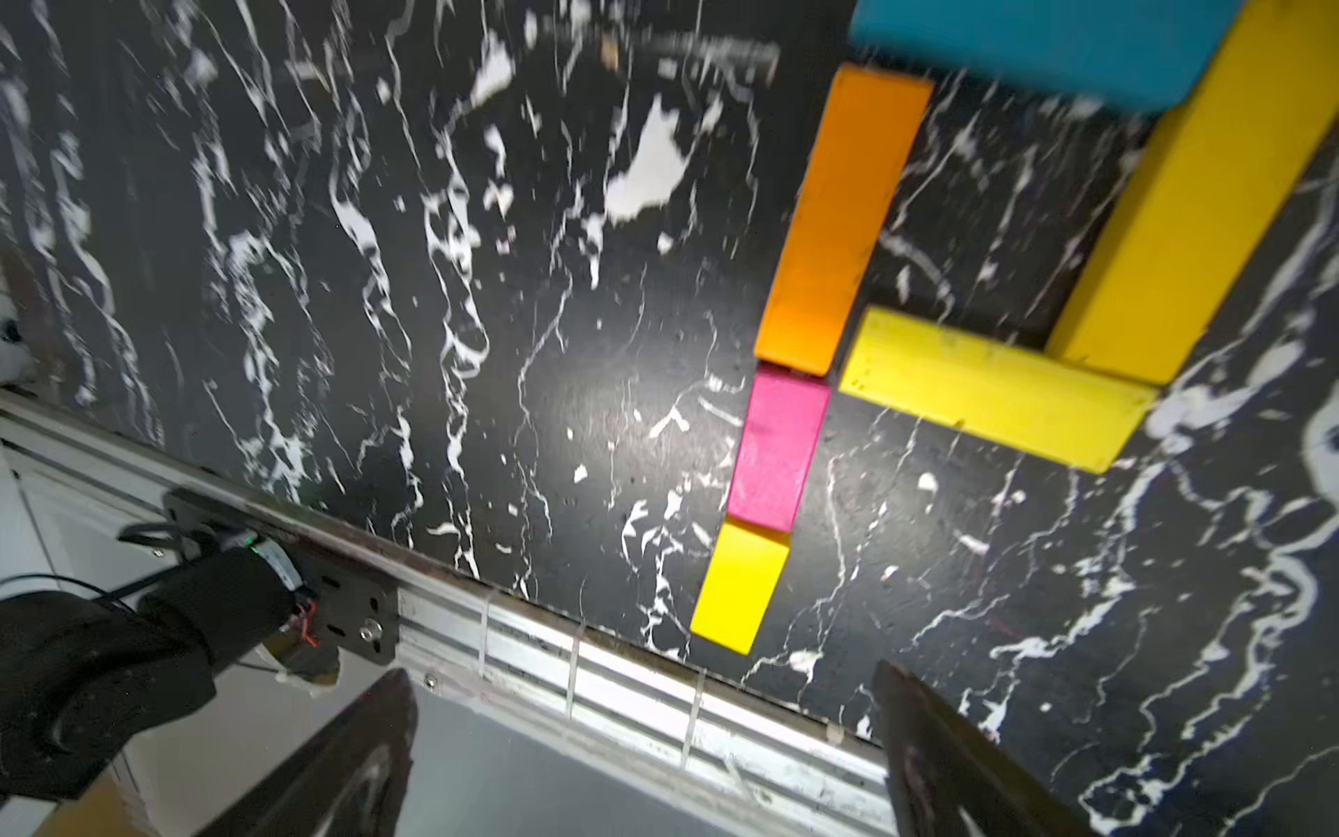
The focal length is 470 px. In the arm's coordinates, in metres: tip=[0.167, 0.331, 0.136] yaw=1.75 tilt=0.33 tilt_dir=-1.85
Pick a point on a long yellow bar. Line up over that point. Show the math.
Long yellow bar: pixel (1194, 194)
Spot straight below the gripper: (732, 467)
Offset right in the picture ≈ 0.123 m
Offset up in the picture ≈ 0.095 m
Picture right, in the arm's axes = (cos(yaw), sin(yaw)) = (cos(1.75), sin(1.75)) = (-0.178, 0.984)
Picture up, in the arm's axes = (-sin(yaw), cos(yaw)) = (-0.984, -0.178)
Move = offset right × picture right + offset up × picture up = 0.123 × (-0.178, 0.984) + 0.095 × (-0.984, -0.178) = (-0.115, 0.104) m
Goal = tip + move = (0.167, 0.331) + (-0.115, 0.104) = (0.052, 0.435) m
Distance to move = √((-0.115)² + 0.104²) = 0.155 m
Lined up to begin with (within 0.02 m)? 0.155 ≥ 0.02, so no
